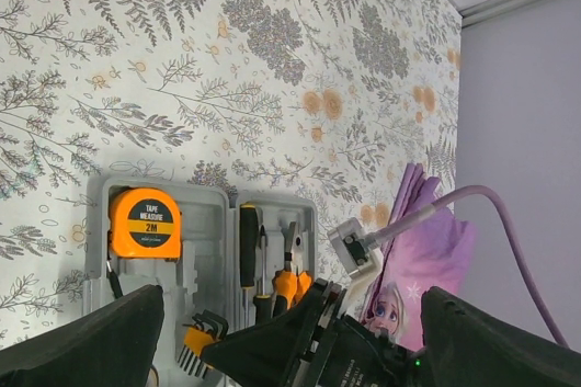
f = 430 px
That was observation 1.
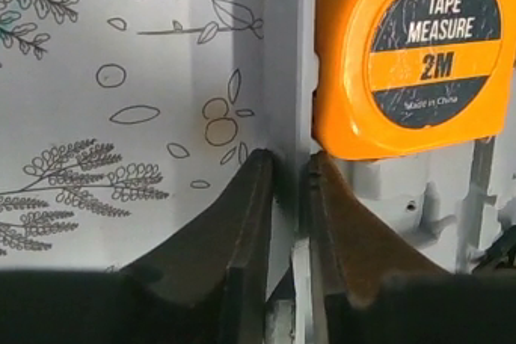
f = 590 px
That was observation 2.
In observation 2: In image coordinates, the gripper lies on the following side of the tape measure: left.
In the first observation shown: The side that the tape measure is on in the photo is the left.
